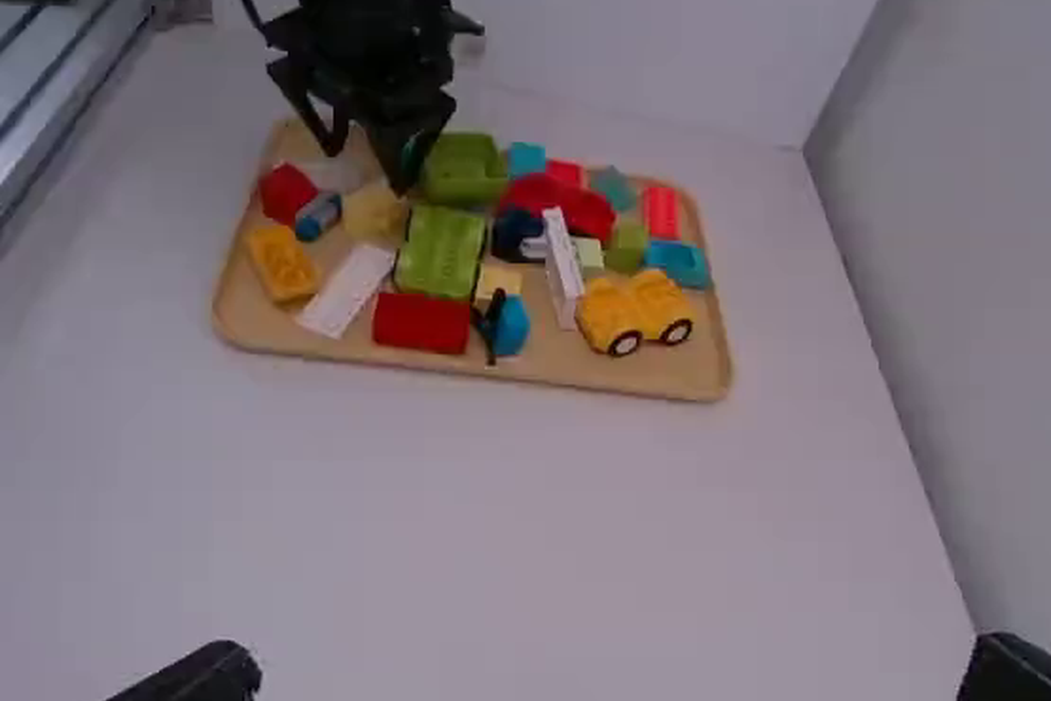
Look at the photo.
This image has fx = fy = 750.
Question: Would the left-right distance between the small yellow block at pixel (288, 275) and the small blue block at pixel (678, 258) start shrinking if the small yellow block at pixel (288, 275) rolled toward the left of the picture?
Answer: no

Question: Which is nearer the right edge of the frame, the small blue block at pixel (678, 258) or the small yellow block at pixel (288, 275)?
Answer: the small blue block

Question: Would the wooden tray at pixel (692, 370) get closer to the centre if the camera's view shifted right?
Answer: yes

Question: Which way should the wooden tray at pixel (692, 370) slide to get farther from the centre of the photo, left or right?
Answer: right

